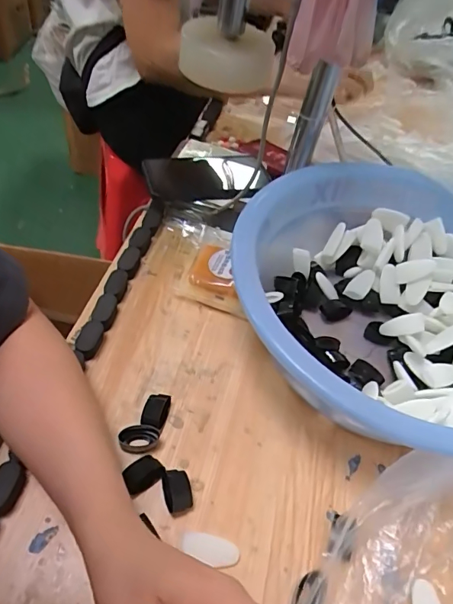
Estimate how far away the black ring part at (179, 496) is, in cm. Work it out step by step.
Edge pixels: (173, 469), (181, 515)
Physical size ≈ 3.8 cm
Size in pixels = sqrt((181 - 173)^2 + (515 - 469)^2) = 47 px
Focal length ≈ 440 px
Depth = focal length * physical size / size in pixels = 440 * 3.8 / 47 = 35.6 cm
